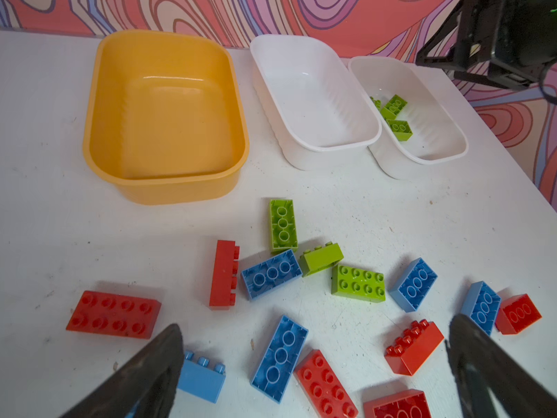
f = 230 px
> Which side of the blue lego seen at (409, 291) would I tap, right or left as seen in the image, to move it farther from the blue brick seen at (269, 380)?
left
> To guide a person at the camera from the red lego seen at (107, 314) to the blue brick seen at (269, 380), do I say go right or left?
right
> Pushing the red lego seen at (107, 314) from its left side in the image, would it travel toward the edge or the middle of the photo?
the middle
> Suppose a camera move to centre the yellow tub seen at (165, 141) is too large. Which side of centre will the yellow tub seen at (165, 141) end up on, right or left?
right
